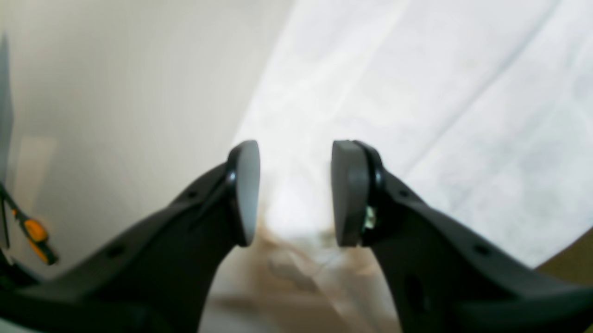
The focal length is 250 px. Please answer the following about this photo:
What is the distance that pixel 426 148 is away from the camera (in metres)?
0.141

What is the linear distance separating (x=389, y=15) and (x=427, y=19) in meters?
0.019

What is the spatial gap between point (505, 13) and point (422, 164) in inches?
3.07

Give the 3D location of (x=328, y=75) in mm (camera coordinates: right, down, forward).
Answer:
(16, -57, 151)

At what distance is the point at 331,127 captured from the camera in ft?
0.533

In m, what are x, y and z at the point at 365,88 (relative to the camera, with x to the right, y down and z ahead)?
(0.037, -0.047, 0.146)

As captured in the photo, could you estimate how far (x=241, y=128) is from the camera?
0.192 meters

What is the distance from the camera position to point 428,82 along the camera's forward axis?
132mm

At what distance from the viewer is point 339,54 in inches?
5.70

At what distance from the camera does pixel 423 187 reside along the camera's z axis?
5.85 inches

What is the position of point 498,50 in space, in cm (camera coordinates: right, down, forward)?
(9.1, -5.5, 11.5)

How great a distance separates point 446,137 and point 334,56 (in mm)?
77

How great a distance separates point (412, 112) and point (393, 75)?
0.075 ft

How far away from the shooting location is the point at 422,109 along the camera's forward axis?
13.7 cm

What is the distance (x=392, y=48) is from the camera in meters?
0.134

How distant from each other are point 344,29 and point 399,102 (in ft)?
0.167

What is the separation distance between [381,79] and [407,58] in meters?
0.017

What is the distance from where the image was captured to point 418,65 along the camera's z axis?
0.131m
